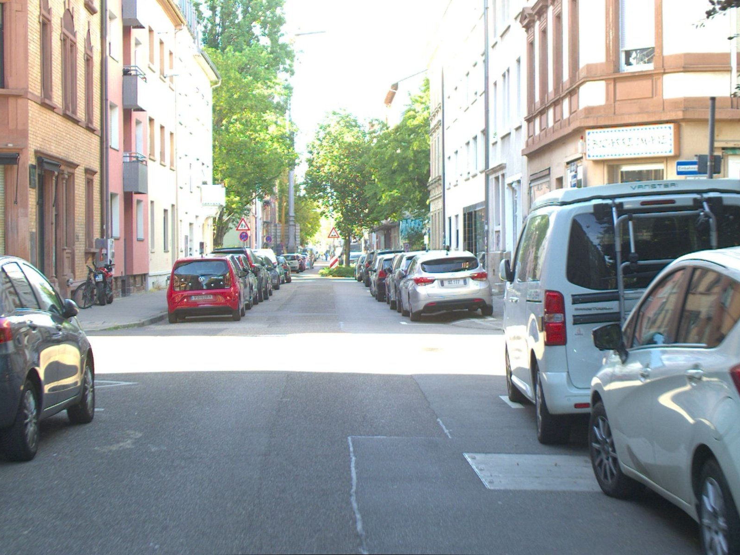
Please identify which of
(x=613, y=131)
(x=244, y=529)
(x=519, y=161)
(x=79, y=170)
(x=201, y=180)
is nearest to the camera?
(x=244, y=529)

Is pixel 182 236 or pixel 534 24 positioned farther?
pixel 182 236

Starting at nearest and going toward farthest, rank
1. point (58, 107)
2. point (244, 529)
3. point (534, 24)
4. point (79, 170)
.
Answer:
point (244, 529)
point (58, 107)
point (79, 170)
point (534, 24)

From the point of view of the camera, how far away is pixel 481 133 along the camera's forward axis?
62.4 meters

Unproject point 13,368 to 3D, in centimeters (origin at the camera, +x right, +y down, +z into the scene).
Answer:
(-248, 63, 1098)

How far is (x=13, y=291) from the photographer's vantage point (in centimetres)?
1131

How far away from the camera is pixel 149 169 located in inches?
1974

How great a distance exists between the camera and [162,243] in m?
56.2

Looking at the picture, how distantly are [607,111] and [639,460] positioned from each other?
24428 millimetres

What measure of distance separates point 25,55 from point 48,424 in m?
23.3

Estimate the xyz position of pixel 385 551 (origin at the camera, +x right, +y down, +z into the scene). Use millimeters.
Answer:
(78, 1354, 7878)

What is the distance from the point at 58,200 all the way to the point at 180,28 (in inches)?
1061

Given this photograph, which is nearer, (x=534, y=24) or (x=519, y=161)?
(x=534, y=24)

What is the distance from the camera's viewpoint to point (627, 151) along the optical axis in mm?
32350

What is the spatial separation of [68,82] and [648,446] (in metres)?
30.2

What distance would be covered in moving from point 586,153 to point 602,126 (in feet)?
8.23

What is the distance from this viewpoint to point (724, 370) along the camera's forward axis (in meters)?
7.17

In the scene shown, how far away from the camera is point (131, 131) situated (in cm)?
4916

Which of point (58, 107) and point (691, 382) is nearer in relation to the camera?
point (691, 382)

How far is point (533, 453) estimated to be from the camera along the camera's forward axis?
11662 mm

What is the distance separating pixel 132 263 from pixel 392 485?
1544 inches

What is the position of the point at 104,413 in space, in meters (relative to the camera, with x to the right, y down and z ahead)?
(-2.32, 1.18, 13.79)

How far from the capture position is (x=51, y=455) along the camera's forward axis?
11679 millimetres
